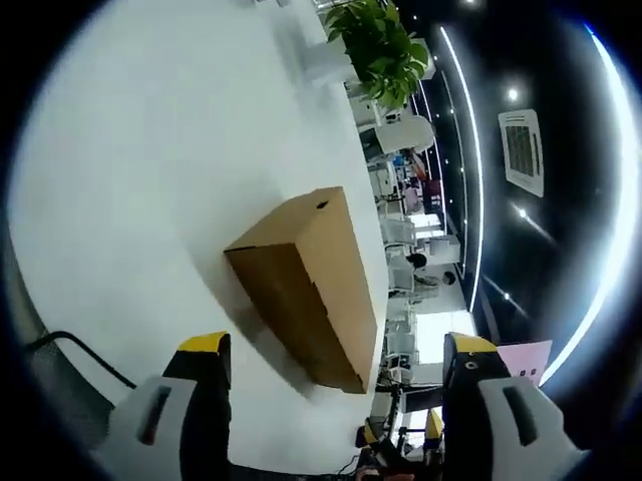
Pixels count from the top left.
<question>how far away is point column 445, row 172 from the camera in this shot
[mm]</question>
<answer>5708 mm</answer>
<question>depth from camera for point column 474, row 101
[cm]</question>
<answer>252.3 cm</answer>
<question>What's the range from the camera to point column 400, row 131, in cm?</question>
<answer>219.8 cm</answer>
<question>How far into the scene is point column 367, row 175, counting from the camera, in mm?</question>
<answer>1017 mm</answer>
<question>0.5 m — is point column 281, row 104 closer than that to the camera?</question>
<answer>yes</answer>
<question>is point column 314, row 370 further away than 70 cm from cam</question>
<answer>no</answer>
